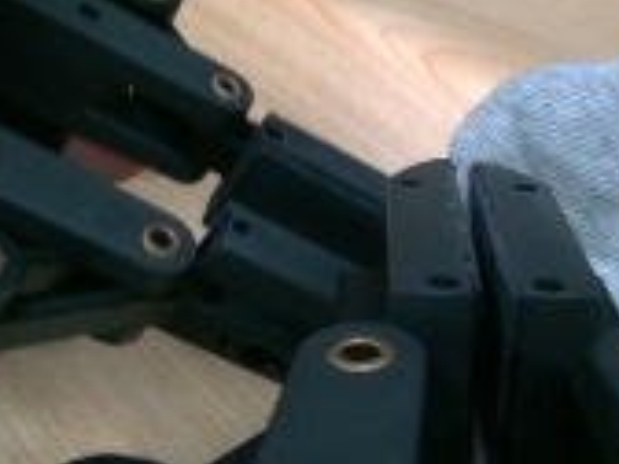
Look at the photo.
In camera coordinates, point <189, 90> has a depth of 13 centimetres.
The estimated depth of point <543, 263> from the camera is 8 centimetres.
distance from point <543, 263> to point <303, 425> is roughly 3 centimetres
